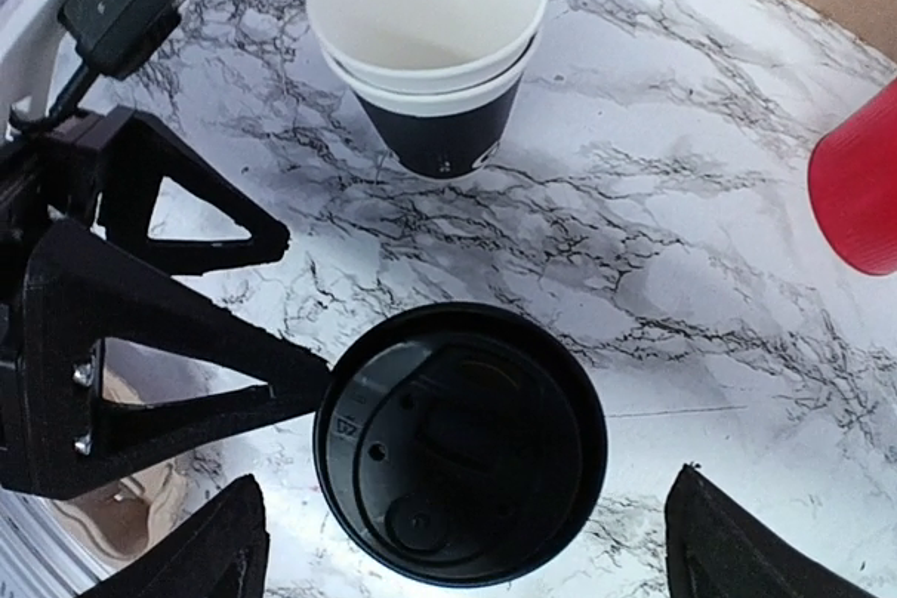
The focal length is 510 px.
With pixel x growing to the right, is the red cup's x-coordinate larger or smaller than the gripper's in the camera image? larger
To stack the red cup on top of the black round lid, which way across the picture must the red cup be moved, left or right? left
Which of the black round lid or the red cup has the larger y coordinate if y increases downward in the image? the black round lid
